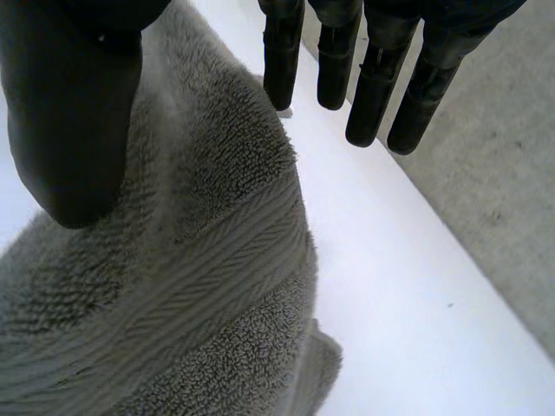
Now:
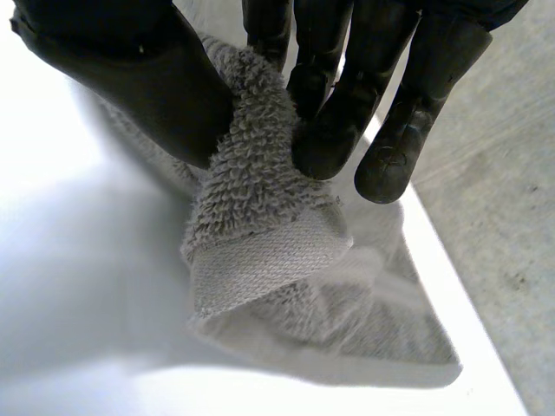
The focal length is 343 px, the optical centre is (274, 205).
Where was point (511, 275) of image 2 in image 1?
[488, 214]
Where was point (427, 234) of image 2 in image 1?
[410, 196]
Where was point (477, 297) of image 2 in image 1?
[464, 239]
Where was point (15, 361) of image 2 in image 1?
out of view
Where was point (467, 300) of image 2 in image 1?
[457, 243]
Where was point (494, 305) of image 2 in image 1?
[480, 242]
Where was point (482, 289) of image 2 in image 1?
[467, 230]
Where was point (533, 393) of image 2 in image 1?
[523, 306]
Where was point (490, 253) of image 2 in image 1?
[468, 199]
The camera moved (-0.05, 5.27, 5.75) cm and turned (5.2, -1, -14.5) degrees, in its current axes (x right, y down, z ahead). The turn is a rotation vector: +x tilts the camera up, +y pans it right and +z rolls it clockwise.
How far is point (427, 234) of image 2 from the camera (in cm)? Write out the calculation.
In image 1: (410, 196)
Lens distortion: small
Without the rotation = (410, 196) rotated by (-5.2, 1, 14.5) degrees = (412, 262)
Disparity in y = 262 - 234 = 28 px
Pixels from centre = 262 - 205 = 57 px
Depth = (focal length * move down - pixels from centre * move ahead) / disparity = (343 * 5.27 - 57 * 5.75) / 28 = (1807.61 - 327.75) / 28 = 1479.86 / 28 = 52.9 cm
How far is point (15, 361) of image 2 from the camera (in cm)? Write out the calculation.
In image 1: out of view, so can't triangulate
Depth: about 10.3 cm
